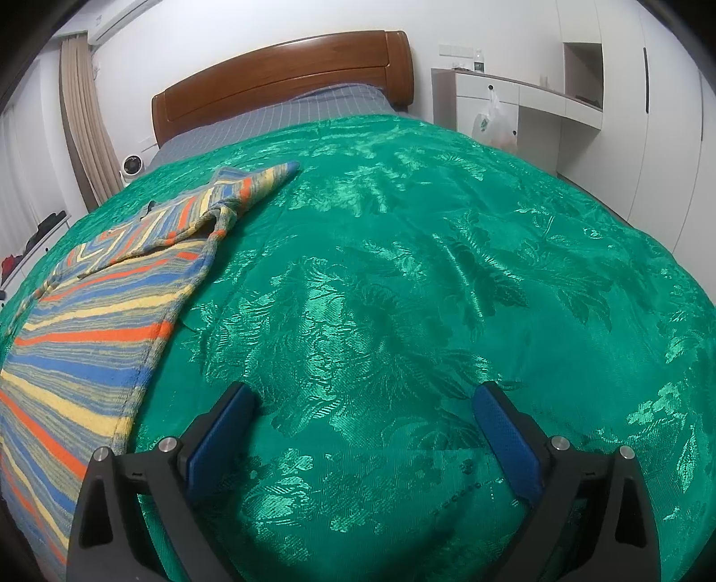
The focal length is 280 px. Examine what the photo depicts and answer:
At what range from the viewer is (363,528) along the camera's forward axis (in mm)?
62

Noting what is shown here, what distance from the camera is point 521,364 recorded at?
9.4 centimetres

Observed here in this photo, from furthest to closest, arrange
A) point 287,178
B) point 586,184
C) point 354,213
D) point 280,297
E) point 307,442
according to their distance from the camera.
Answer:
point 586,184 → point 287,178 → point 354,213 → point 280,297 → point 307,442

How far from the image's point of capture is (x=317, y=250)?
0.160m

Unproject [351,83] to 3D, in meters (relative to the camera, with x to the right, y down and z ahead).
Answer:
(-0.069, -1.261, 1.184)

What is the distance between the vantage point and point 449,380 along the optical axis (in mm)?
95

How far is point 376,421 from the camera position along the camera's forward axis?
0.087 metres

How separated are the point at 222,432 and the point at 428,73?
195.6 centimetres

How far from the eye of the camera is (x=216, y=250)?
165 millimetres

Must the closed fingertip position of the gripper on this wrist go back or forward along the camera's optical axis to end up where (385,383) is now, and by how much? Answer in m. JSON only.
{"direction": "back", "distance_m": 0.032}

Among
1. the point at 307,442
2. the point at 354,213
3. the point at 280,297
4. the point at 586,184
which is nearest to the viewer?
the point at 307,442

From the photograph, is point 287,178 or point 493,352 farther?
point 287,178

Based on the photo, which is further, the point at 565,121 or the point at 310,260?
the point at 565,121

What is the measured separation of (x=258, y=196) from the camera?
0.754ft

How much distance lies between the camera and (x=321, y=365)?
0.104 meters

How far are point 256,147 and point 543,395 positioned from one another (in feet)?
2.302

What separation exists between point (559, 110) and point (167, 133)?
2.473 meters

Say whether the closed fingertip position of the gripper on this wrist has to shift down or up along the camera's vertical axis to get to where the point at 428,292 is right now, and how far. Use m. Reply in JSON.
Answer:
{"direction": "up", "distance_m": 0.044}

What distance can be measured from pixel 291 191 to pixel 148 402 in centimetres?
21.8

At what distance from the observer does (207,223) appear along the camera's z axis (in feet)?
0.641

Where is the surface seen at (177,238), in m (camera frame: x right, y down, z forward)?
(-0.159, -0.058, 0.193)

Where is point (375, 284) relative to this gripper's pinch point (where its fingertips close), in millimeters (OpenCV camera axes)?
(4, -47, 5)

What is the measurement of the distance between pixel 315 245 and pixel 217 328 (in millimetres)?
77

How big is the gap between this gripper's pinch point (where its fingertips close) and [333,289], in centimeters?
4.8

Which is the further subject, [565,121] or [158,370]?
[565,121]

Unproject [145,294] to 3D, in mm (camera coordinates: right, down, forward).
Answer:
(-144, -8, 141)

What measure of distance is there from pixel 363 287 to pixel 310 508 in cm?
9.8
